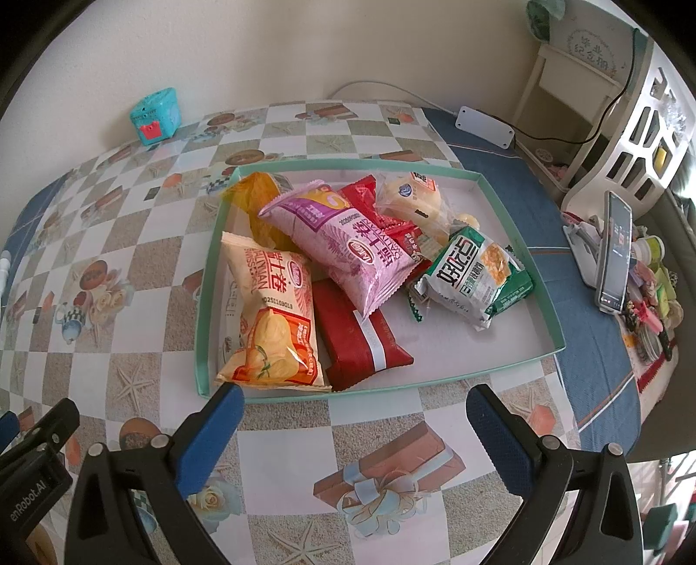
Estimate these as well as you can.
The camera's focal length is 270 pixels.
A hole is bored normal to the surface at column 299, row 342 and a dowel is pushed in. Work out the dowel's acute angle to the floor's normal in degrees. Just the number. 54
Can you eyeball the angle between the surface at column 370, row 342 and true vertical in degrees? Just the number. 86
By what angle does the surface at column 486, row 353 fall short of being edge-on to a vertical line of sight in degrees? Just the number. 89
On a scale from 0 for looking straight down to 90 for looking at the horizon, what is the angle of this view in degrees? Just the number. 32
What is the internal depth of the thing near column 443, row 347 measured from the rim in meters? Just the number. 0.025
